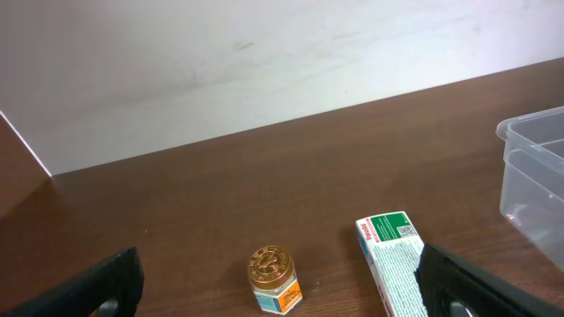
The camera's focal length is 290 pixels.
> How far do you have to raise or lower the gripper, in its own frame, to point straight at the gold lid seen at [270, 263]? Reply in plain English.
You need 11.3 cm down.
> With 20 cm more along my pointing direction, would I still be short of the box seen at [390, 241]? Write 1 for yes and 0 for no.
0
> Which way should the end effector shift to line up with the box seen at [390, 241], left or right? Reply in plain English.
Looks like right.
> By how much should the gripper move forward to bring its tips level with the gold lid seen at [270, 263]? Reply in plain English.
10.7 cm in the pointing direction.
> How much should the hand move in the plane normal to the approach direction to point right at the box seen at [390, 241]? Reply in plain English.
The gripper should go 10.0 cm right and 11.2 cm down.
